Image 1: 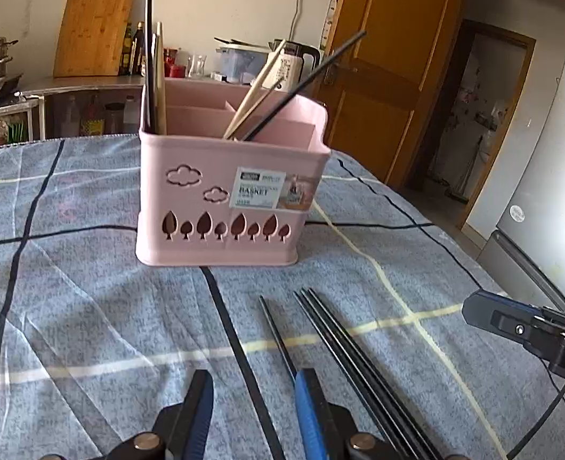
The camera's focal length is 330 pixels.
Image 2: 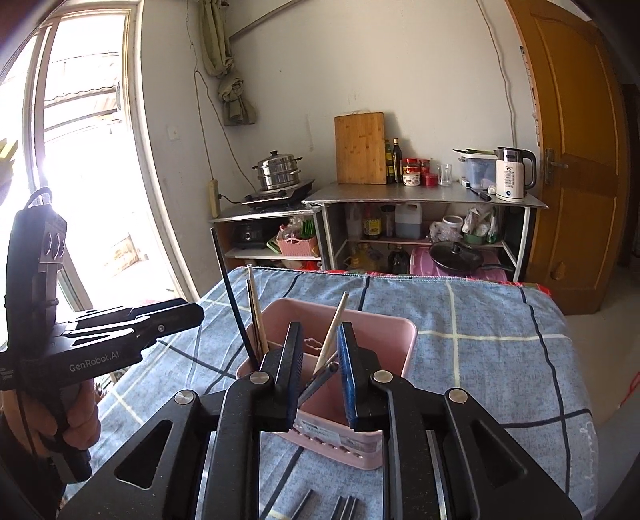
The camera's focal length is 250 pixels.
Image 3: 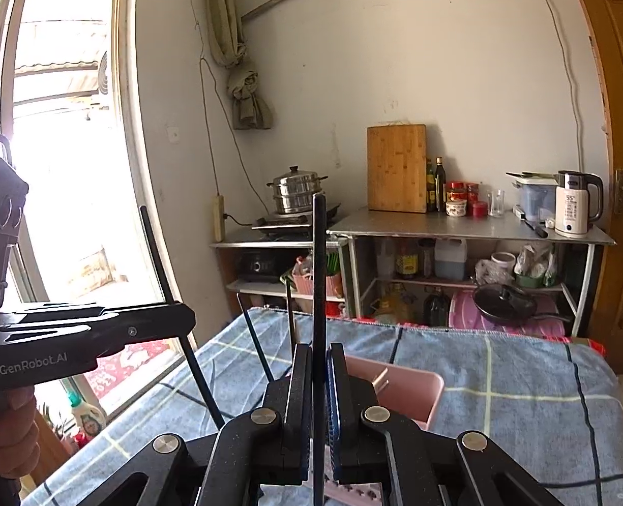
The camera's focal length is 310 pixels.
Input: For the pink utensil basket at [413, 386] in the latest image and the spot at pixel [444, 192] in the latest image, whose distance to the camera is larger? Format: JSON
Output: {"estimate": "spot at pixel [444, 192] in the latest image"}
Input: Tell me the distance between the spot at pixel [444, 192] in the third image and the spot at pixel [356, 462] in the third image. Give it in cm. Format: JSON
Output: {"estimate_cm": 151.4}
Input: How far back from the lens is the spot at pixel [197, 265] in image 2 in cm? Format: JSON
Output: {"estimate_cm": 135.8}
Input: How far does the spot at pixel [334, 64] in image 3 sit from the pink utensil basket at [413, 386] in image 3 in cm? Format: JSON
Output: {"estimate_cm": 165.3}
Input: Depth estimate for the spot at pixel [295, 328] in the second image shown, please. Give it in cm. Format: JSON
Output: {"estimate_cm": 11.1}
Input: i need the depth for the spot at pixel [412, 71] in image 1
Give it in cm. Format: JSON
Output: {"estimate_cm": 153.8}
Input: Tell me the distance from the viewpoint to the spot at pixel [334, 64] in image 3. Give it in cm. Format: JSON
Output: {"estimate_cm": 146.5}
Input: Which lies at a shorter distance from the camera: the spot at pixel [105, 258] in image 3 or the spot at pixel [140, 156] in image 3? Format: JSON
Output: {"estimate": "spot at pixel [140, 156] in image 3"}
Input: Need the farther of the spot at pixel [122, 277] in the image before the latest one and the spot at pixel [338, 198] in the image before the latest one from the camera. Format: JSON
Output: {"estimate": "spot at pixel [122, 277] in the image before the latest one"}
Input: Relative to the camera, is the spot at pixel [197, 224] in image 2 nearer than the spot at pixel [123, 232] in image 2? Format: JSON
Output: {"estimate": true}
